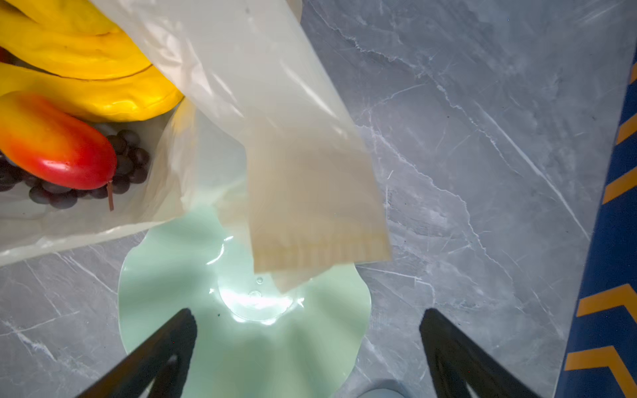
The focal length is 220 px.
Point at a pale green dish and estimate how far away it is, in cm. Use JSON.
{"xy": [277, 344], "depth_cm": 25.9}
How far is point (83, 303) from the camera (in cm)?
25.6
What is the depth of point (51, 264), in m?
0.251
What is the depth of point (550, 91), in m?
0.271
